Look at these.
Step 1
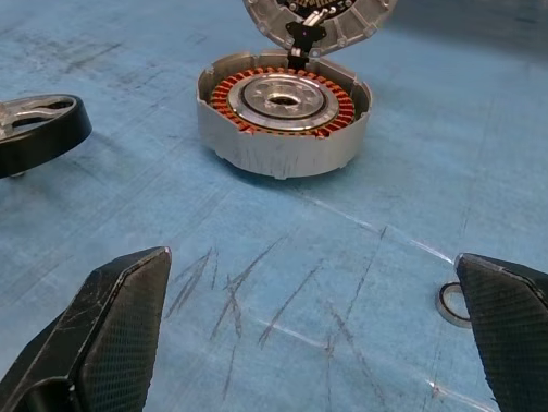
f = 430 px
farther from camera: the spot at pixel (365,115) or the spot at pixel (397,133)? the spot at pixel (397,133)
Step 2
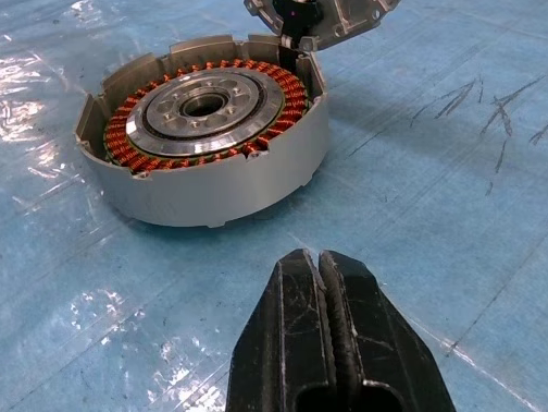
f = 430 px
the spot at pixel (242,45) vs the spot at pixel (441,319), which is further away the spot at pixel (242,45)
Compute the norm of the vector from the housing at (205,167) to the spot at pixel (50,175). 0.113 m
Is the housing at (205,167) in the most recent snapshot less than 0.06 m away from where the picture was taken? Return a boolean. false
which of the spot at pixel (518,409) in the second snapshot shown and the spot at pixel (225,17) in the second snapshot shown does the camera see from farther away the spot at pixel (225,17) in the second snapshot shown
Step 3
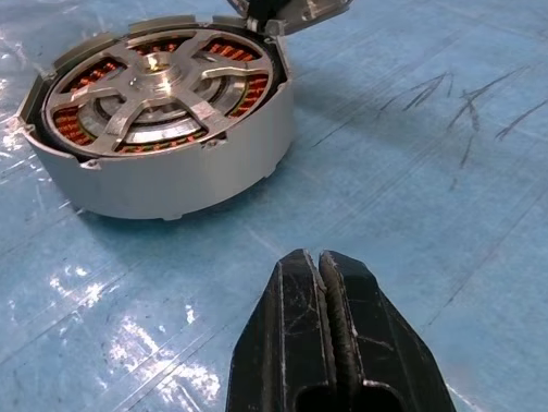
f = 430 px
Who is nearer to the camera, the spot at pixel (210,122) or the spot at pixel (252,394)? the spot at pixel (252,394)
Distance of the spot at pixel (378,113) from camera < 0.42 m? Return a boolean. true
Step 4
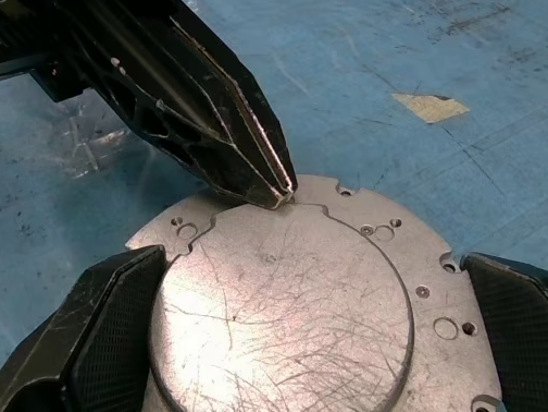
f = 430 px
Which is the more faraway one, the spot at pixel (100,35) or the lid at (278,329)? the spot at pixel (100,35)
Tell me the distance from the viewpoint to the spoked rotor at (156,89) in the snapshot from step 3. 0.147 m
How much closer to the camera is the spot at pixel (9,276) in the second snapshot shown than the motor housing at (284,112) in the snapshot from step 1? 0.072 m
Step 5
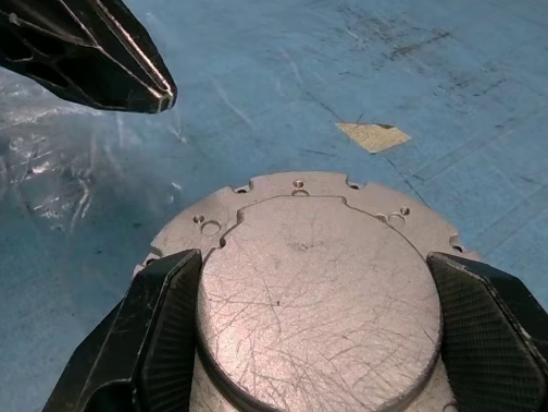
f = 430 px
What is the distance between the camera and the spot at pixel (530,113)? 0.231 m
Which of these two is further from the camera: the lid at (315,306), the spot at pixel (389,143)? the spot at pixel (389,143)
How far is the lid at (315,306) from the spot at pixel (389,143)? 0.134 m
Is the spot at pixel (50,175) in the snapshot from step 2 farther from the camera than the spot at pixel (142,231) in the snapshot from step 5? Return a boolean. true
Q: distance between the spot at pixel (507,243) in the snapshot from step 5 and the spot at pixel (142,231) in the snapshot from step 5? 0.144 m
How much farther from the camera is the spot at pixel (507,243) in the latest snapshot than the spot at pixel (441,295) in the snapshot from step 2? 0.043 m
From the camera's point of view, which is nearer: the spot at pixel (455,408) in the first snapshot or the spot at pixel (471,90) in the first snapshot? the spot at pixel (455,408) in the first snapshot
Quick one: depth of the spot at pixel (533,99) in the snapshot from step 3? 0.181 m
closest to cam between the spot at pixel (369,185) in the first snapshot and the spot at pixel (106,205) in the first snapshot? the spot at pixel (106,205) in the first snapshot
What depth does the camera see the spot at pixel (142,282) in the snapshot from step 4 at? 0.085 m
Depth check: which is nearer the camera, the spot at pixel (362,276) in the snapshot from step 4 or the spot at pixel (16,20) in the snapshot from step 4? the spot at pixel (362,276) in the snapshot from step 4
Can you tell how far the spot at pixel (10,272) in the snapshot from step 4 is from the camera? 0.154 m
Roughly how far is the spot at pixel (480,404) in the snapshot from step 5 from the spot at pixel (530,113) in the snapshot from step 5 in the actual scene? 0.202 m
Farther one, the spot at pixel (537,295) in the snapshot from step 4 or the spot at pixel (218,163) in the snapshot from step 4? the spot at pixel (218,163) in the snapshot from step 4
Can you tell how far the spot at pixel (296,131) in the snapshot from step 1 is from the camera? 0.217 m
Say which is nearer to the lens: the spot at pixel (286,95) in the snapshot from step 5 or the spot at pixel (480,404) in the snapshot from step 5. the spot at pixel (480,404) in the snapshot from step 5
